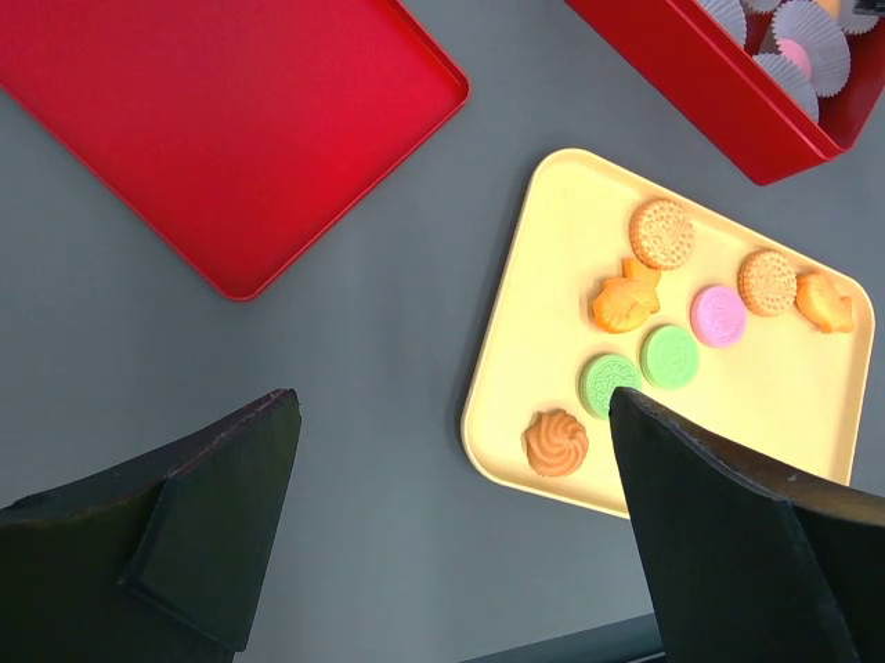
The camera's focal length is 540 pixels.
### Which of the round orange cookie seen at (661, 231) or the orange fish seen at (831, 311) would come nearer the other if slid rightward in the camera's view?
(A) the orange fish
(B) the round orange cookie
B

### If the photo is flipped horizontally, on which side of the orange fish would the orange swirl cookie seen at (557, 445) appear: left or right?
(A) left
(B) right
B

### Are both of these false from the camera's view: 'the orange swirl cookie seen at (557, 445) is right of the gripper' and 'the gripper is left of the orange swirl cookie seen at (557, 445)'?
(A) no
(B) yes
A

